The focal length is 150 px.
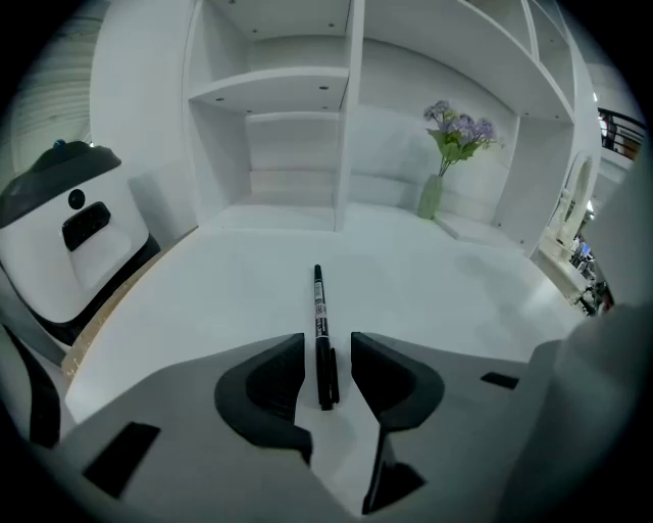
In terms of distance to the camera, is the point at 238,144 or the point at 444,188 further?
the point at 444,188

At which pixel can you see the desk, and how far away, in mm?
(438, 297), 173 mm

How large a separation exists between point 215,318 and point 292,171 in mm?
446

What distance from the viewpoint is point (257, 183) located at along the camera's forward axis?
0.441 metres

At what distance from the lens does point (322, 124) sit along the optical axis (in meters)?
0.351

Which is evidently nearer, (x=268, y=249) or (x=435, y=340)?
(x=435, y=340)

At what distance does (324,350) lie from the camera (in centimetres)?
11.0

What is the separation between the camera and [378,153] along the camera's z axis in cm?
39.8

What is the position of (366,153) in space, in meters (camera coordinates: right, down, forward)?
(0.120, -0.320, 0.401)

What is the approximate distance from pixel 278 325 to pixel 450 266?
288mm

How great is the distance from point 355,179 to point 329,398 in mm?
498

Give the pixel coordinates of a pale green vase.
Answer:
(432,197)

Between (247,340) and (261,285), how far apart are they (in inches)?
2.63

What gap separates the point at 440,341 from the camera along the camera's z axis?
0.411 ft

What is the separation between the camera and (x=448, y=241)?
0.309m

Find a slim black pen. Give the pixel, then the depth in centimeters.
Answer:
(321, 327), 12.8 centimeters

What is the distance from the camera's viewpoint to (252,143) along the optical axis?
1.218 feet

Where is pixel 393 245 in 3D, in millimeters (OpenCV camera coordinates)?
(122, -27, 268)

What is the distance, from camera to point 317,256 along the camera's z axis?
0.222 m

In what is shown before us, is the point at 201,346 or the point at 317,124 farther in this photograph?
the point at 317,124
